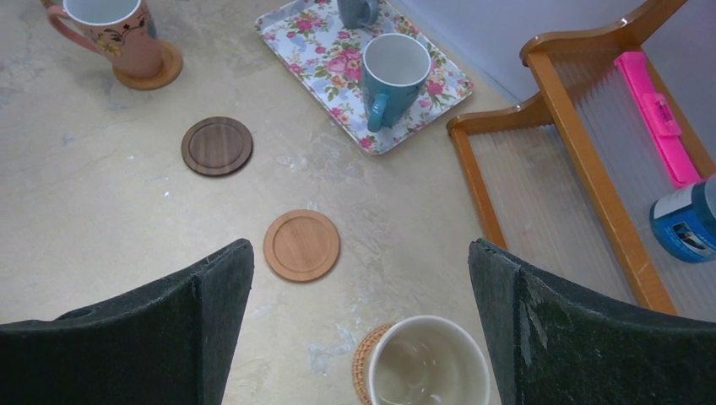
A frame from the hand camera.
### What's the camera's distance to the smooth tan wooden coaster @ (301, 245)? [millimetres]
Roughly 438 millimetres from the viewpoint.

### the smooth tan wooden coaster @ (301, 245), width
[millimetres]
Roughly 91 millimetres.

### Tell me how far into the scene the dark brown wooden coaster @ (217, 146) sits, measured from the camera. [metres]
The dark brown wooden coaster @ (217, 146) sits about 0.475 metres away.

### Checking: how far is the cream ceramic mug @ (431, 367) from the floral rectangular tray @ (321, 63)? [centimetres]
About 43.9 centimetres, straight-line.

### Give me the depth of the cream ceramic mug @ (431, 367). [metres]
0.372 metres or so.

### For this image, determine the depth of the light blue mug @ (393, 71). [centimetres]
Estimated at 47.9 centimetres.

